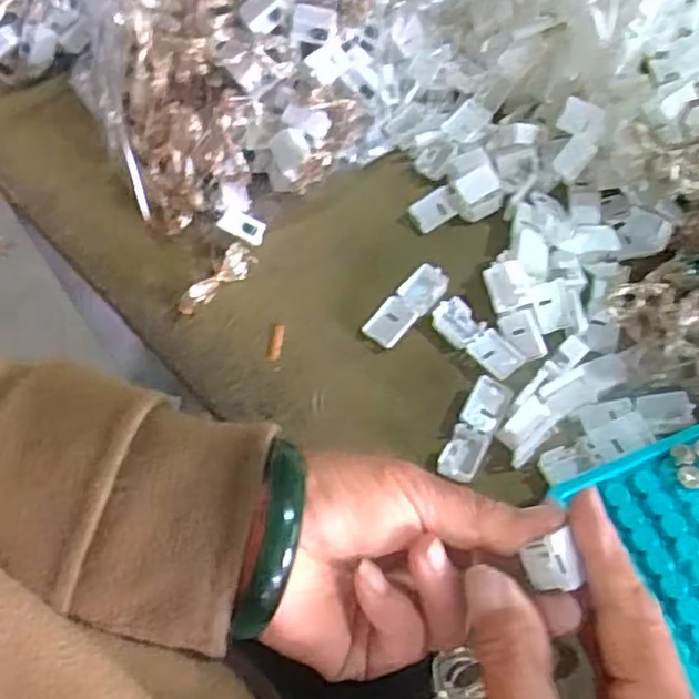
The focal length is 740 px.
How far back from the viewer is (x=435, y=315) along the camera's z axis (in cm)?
41.4

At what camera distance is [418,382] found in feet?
1.331

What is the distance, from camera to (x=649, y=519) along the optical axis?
13.60 inches

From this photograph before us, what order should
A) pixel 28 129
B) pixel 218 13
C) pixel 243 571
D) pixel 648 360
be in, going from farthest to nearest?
pixel 28 129 → pixel 218 13 → pixel 648 360 → pixel 243 571

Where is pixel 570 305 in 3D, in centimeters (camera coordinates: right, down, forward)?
(12.1, -2.4, 40.6)

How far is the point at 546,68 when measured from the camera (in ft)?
1.503

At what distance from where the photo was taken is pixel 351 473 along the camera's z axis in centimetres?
26.3

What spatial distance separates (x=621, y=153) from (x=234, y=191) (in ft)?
0.738

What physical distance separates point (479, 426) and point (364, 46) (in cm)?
24.9

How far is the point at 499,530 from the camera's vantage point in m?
0.261

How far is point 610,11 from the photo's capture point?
434 mm

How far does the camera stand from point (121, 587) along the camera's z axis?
0.251m

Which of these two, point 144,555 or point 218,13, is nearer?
point 144,555

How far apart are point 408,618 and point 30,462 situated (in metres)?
0.141

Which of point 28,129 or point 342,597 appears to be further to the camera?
point 28,129

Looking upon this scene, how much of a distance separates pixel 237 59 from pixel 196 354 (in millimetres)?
168

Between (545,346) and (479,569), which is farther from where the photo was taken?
(545,346)

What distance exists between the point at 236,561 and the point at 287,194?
27.0 cm

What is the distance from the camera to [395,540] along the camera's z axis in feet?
0.851

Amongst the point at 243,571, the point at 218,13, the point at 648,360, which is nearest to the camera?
the point at 243,571

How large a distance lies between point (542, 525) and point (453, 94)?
1.059ft

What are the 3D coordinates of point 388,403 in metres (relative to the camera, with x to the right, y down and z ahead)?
(0.021, 0.029, 0.403)

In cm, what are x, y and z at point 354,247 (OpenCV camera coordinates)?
(0.3, -6.1, 44.7)
